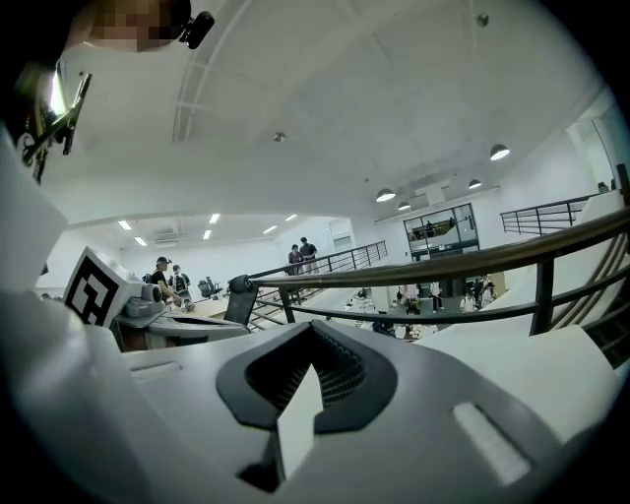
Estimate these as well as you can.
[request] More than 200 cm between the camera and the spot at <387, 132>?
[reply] Yes
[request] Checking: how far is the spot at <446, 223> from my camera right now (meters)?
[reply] About 6.112 m
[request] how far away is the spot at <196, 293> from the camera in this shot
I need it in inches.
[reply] About 236.8 in
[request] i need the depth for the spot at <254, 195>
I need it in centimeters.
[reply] About 276.8 cm
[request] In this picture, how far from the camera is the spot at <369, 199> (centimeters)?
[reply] About 651.4 cm
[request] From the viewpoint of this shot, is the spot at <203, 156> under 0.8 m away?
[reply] No
